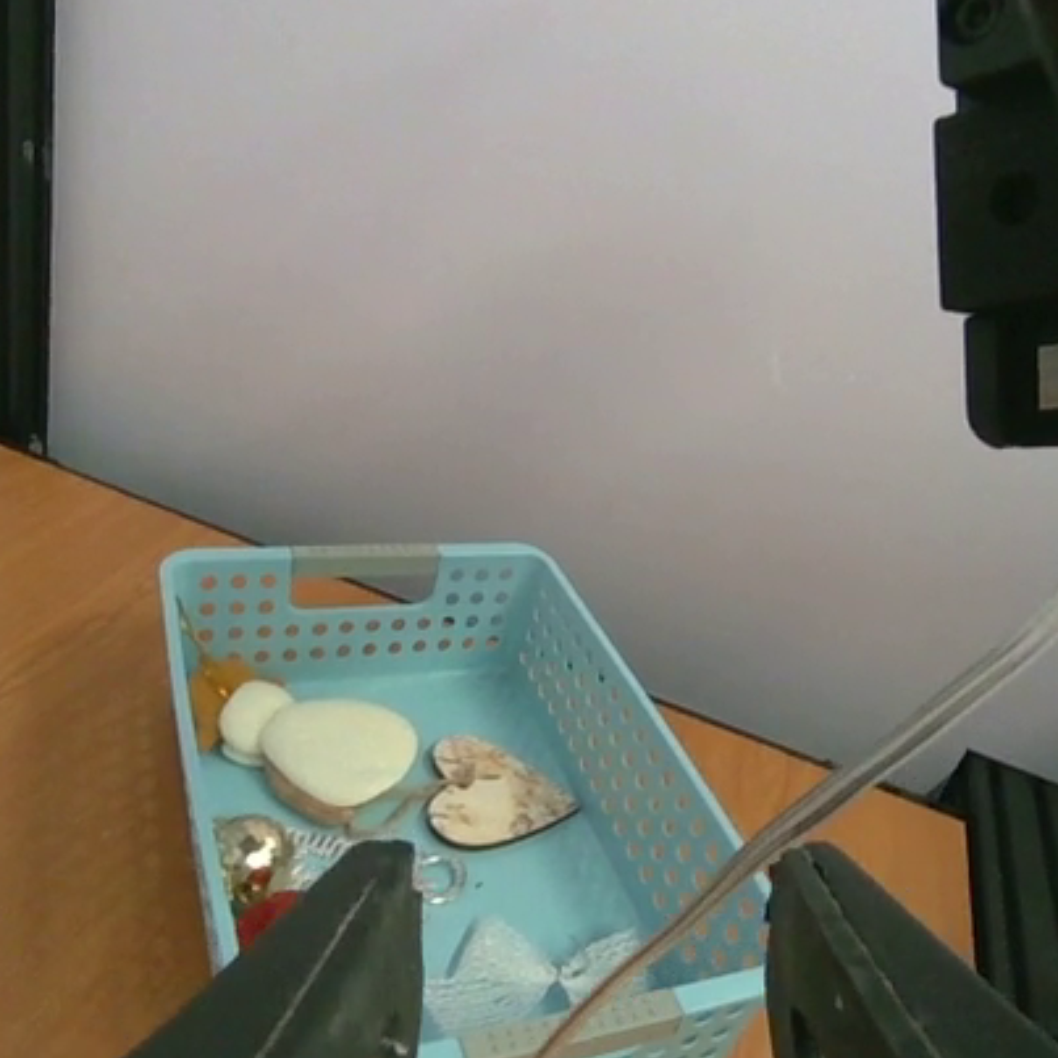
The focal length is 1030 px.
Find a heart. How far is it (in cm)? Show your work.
Location: (500, 799)
Opposite edges: (437, 792), (568, 792)
Span in pixels = 568 − 437 = 131 px
Actual span ≈ 6.9 cm
Distance from the camera = focal length × actual span ÷ span in pixels = 1030 × 6.9 ÷ 131 = 54.3 cm
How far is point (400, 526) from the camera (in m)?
0.730
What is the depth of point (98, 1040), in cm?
37.5
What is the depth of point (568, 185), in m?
0.601
